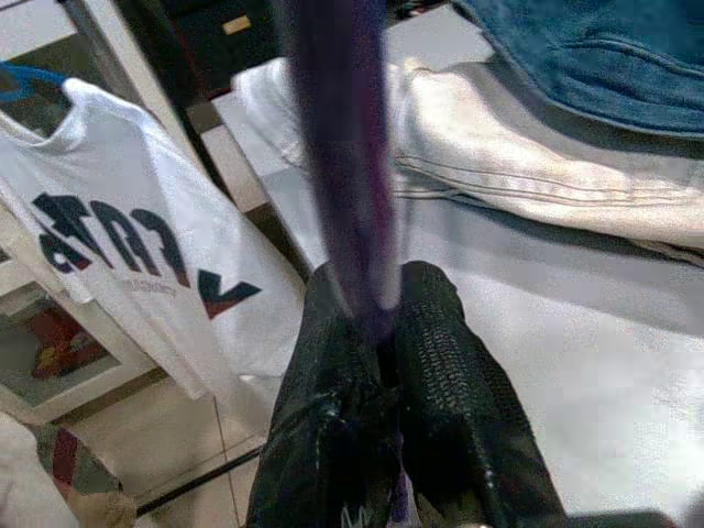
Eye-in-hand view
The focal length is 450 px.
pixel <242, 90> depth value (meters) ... 0.273
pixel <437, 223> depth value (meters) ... 0.253
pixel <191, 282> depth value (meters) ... 0.458
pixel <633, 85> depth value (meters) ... 0.204
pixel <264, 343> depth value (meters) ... 0.497
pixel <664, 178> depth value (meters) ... 0.195
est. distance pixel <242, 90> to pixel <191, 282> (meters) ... 0.244
